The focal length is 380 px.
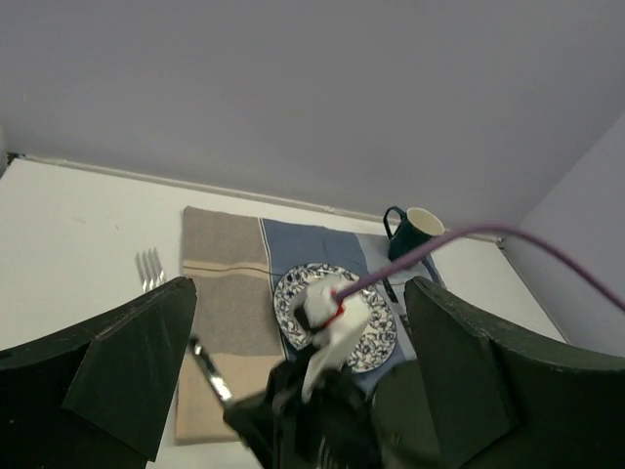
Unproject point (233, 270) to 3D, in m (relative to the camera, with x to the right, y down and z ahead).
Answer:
(-0.135, 0.050, 0.632)

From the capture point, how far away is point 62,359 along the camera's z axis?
2.87 inches

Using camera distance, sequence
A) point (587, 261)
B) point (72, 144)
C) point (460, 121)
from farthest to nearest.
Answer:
1. point (587, 261)
2. point (460, 121)
3. point (72, 144)

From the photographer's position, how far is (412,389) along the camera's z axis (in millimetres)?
201

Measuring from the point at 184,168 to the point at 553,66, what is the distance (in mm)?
756

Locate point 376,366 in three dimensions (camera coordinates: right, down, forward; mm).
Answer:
(93, 192, 578)

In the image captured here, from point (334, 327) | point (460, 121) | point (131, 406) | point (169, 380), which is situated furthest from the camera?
point (460, 121)

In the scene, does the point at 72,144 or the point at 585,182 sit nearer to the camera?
the point at 72,144

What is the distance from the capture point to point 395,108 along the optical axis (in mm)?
752

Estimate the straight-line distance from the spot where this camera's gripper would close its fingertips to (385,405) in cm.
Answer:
9.3

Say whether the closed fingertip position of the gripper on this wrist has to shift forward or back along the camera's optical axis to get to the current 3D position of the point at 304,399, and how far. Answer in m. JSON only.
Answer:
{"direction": "forward", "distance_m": 0.105}

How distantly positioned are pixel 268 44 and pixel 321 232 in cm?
36.0

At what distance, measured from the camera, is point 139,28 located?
0.584 meters

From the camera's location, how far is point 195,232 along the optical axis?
0.670 metres

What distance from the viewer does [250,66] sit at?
0.650 m

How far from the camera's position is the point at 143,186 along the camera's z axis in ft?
2.344

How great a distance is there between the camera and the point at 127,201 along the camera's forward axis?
26.36 inches

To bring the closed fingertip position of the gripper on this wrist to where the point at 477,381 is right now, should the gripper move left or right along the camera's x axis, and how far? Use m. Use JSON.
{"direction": "right", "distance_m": 0.043}

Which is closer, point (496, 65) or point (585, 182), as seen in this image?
point (496, 65)

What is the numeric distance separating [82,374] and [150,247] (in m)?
0.577

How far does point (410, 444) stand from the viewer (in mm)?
179

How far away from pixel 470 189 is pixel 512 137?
0.489 ft

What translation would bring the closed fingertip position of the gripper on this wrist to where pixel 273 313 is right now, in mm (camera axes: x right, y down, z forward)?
(-59, 97, 445)

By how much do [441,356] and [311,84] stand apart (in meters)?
0.661

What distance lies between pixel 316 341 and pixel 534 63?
2.489ft

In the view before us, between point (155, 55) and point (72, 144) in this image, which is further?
point (72, 144)

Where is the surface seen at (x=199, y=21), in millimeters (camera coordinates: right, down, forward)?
(-181, -340, 591)
